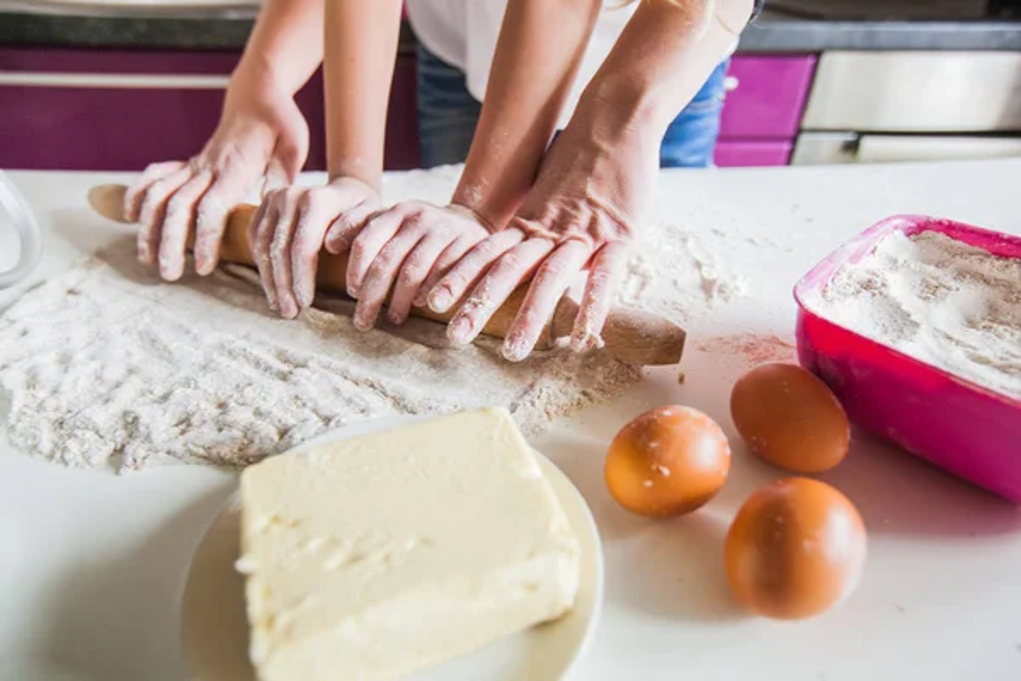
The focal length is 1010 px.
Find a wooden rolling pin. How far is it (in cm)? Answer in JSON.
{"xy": [620, 322], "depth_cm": 64.6}
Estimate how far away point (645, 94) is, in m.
0.75
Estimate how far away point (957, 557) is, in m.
0.55
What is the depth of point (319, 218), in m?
0.71
